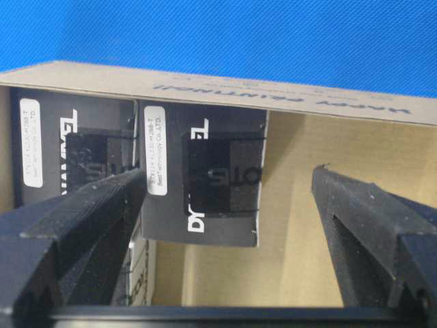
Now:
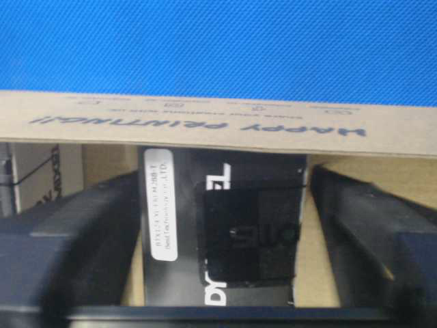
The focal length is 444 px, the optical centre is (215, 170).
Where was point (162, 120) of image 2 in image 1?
[252, 93]
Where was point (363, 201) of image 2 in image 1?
on the gripper
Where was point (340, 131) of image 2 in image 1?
[390, 109]
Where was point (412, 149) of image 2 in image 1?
out of view
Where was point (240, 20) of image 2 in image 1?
[304, 20]
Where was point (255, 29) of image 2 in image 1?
[315, 27]
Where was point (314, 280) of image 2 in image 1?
hidden
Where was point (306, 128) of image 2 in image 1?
[364, 106]
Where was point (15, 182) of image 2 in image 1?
[134, 135]
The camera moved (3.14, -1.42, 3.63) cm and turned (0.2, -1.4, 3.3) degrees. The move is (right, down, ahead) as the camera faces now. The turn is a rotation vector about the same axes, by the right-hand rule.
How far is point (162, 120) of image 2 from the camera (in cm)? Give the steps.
Match in image 1: (252, 93)
Lens distortion: small
Corrected for the turn = (252, 93) rotated by (-0.2, 1.4, -3.3) degrees = (258, 92)
Shift in x = 258 - 162 = 96 px
Pixels from centre = 258 - 215 = 43 px
Depth = (focal length × move right - pixels from centre × move ahead) / shift = (444 × 3.14 - 43 × 3.63) / 96 = (1394.16 - 156.09) / 96 = 1238.07 / 96 = 12.9 cm
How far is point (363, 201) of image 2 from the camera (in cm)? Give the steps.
Match in image 1: it moves with the camera, so can't triangulate
Depth by eye ≈ 11.1 cm
